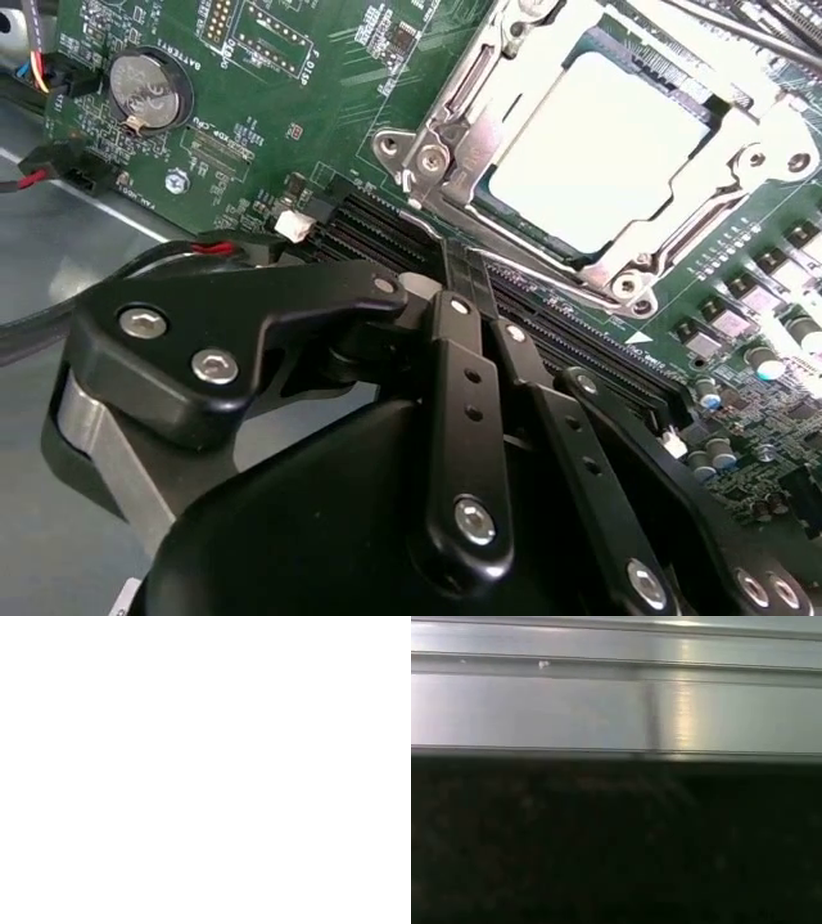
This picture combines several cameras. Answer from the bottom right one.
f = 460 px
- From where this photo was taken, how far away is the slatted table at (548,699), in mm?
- 208 mm
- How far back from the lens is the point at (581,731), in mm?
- 210 mm
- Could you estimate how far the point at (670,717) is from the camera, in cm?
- 22 cm
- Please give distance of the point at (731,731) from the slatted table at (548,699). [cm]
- 9 cm
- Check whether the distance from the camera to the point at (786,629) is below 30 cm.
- Yes
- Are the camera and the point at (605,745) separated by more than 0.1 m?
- Yes
